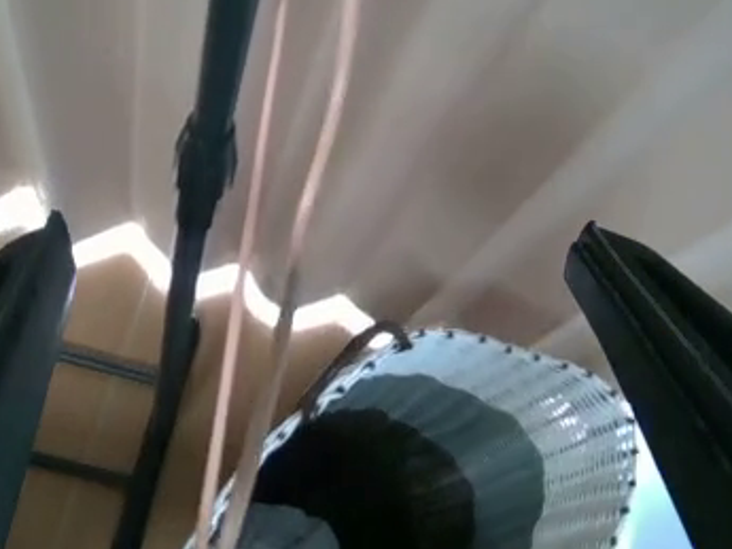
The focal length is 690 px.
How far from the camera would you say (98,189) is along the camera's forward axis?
3.028ft

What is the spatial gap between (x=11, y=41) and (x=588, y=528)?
2.528 feet

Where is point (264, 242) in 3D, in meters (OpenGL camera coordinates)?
(-0.159, 0.049, -1.063)

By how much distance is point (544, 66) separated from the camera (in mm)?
691

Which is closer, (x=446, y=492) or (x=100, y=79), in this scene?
(x=100, y=79)

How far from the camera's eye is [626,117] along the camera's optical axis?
0.754 m

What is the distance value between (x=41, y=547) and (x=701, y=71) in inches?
37.60

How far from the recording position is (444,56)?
0.682 meters

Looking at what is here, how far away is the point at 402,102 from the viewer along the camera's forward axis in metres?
0.751

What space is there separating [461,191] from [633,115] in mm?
228

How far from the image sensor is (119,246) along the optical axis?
103.6 cm

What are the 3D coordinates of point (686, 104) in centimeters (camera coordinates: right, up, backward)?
(31.3, 16.8, -72.9)

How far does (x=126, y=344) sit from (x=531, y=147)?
626 millimetres

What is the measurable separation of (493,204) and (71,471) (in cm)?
68.1

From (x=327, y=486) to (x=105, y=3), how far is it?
68.5cm

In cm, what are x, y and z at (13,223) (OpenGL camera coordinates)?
(-54.6, 7.9, -101.4)

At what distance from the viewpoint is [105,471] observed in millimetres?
929

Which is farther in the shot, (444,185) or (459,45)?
(444,185)

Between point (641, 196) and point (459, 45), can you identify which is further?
point (641, 196)

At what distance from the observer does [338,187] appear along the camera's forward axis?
908mm

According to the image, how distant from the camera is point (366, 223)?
985 mm
